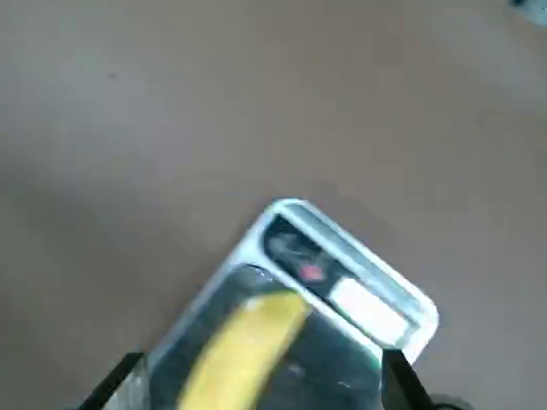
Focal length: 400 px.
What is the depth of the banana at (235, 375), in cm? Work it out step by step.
Real size ≈ 5.1 cm
Edges: (197, 359), (262, 387)
Size in pixels = √((262 - 197)² + (387 - 359)²) = 71 px
Depth = focal length × real size / size in pixels = 400 × 5.1 / 71 = 28.7 cm
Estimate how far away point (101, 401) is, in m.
0.107
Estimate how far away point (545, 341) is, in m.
0.316
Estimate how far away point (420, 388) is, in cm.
11.0
